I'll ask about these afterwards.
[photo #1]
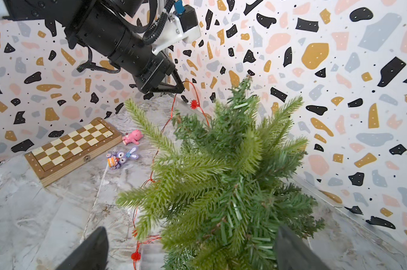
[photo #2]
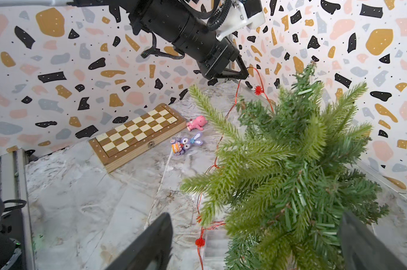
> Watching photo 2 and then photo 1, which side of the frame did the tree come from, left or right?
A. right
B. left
A.
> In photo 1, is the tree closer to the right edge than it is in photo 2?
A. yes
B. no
B.
